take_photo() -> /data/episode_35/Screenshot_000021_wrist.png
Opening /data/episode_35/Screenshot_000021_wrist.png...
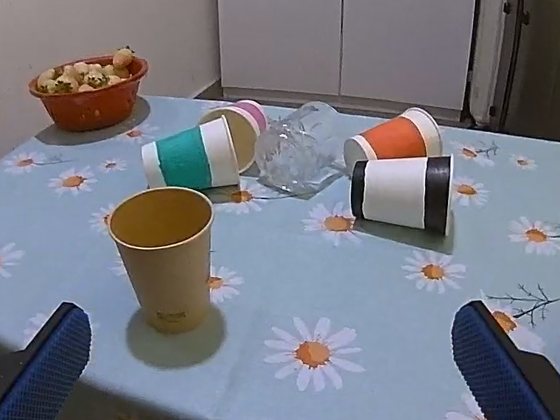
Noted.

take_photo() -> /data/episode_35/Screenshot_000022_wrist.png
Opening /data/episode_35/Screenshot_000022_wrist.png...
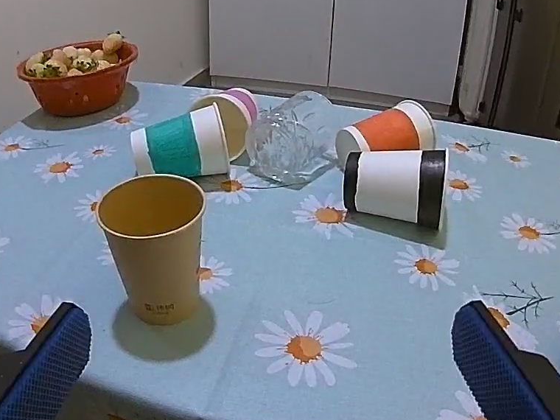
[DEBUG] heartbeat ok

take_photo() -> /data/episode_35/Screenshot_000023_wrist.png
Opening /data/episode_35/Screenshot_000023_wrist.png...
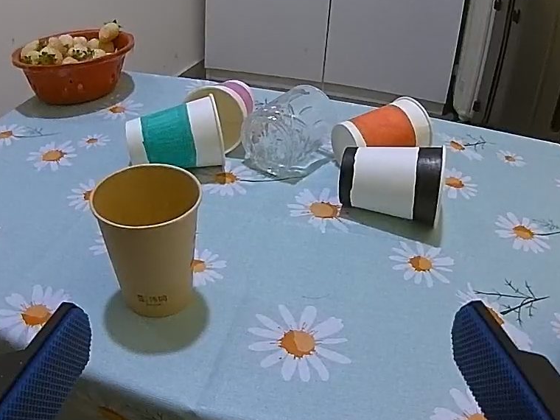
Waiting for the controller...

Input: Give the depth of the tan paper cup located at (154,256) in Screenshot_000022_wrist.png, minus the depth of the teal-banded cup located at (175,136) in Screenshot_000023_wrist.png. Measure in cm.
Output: -16.3 centimetres
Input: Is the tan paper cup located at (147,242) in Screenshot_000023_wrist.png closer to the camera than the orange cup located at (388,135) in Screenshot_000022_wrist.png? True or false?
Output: true
